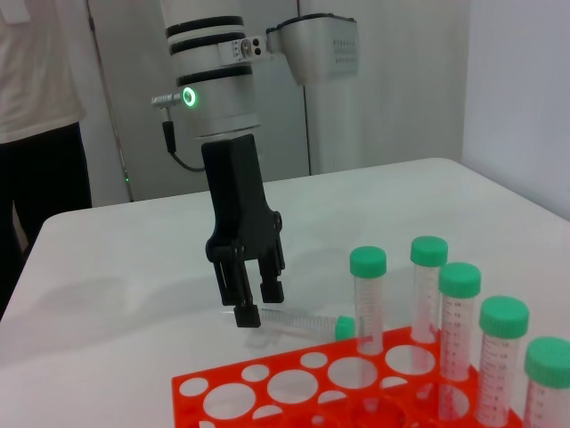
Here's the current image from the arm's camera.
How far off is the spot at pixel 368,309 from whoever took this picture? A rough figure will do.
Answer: 27 cm
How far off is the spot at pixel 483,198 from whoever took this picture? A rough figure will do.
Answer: 71 cm
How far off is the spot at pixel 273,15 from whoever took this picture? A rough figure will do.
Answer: 197 cm
